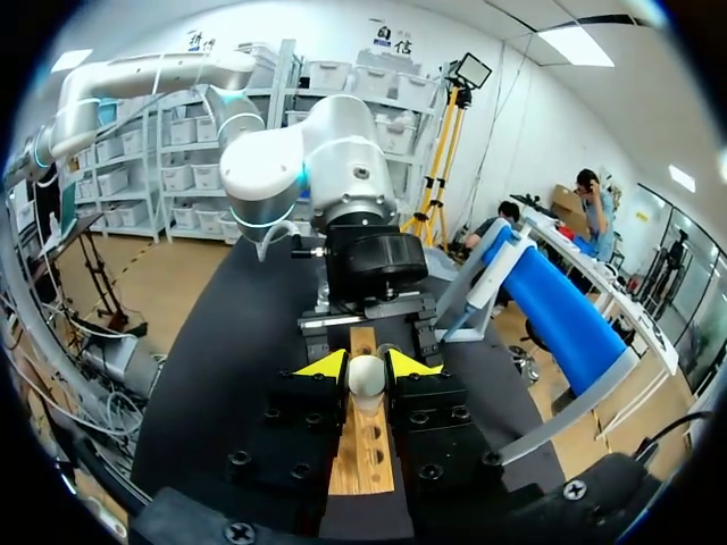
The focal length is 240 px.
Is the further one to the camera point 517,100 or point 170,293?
point 517,100

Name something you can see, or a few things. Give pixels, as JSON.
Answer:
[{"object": "white stopper", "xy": [367, 376]}]

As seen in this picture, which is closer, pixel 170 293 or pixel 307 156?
pixel 307 156

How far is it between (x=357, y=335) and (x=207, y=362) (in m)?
0.27

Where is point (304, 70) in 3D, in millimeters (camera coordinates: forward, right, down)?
(1553, -562, -1729)

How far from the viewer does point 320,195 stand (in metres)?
0.23

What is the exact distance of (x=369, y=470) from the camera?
0.18 meters

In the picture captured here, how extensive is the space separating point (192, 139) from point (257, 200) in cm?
207.5

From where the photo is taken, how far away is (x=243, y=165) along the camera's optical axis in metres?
0.22

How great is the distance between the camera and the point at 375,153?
0.804 feet

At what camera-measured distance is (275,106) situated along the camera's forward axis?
135.9 centimetres

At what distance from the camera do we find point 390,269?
0.522 feet

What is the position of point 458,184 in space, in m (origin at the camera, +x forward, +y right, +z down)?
(2.336, 0.962, -0.866)

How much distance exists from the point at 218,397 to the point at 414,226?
175.8 cm

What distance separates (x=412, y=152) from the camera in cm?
201.0

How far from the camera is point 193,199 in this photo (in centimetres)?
188.2

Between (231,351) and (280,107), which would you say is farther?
(280,107)

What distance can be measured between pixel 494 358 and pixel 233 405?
500 millimetres
